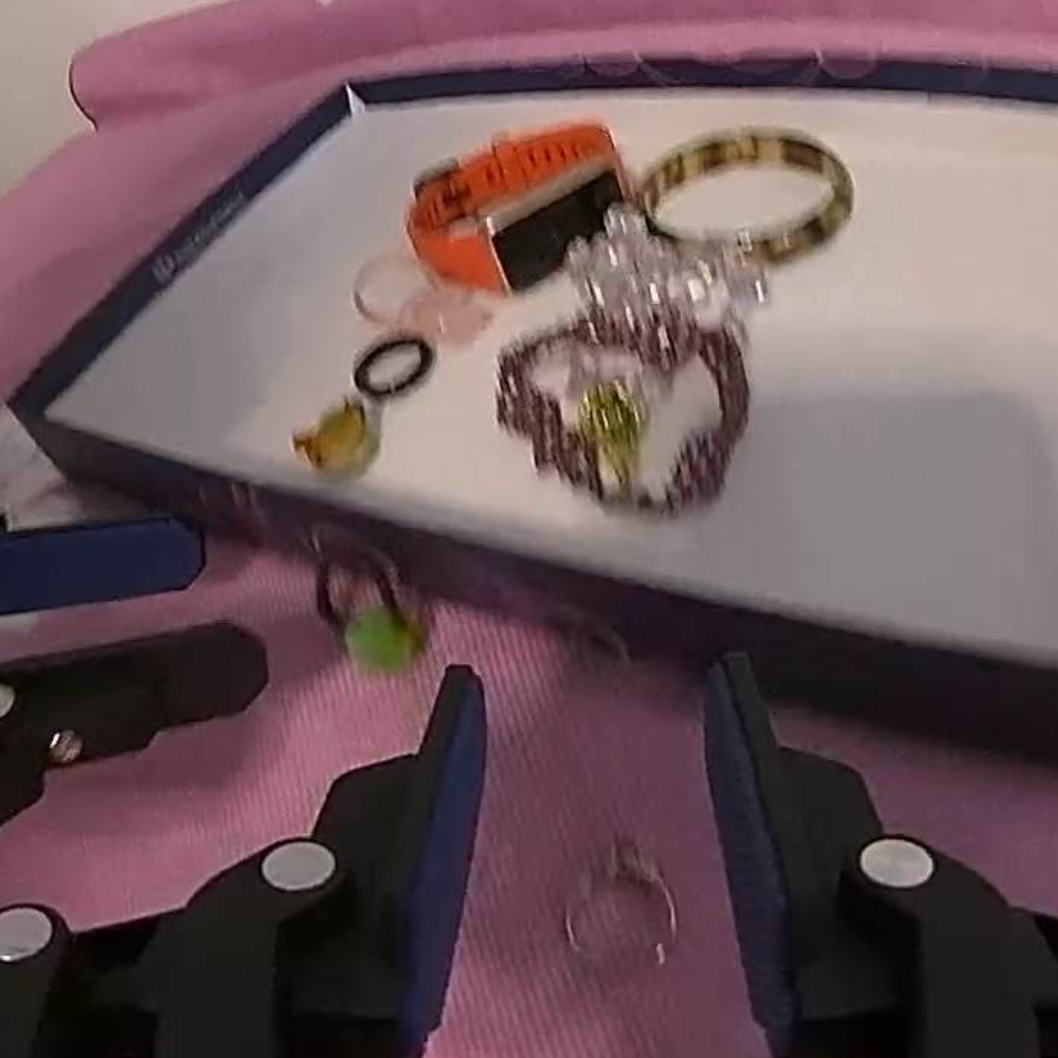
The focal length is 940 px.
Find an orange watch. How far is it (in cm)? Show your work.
Location: (495, 220)
Opposite edges: (420, 260), (619, 159)
Span in the image = sqrt((619 - 420)**2 + (260 - 159)**2) = 223 px
Physical span ~ 6.1 cm
Depth = focal length * physical span / span in the image = 940 * 6.1 / 223 = 25.7 cm
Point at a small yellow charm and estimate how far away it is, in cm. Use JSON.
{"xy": [342, 441], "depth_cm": 21.7}
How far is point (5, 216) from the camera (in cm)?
45.3
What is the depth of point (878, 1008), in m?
0.065
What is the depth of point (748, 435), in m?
0.196
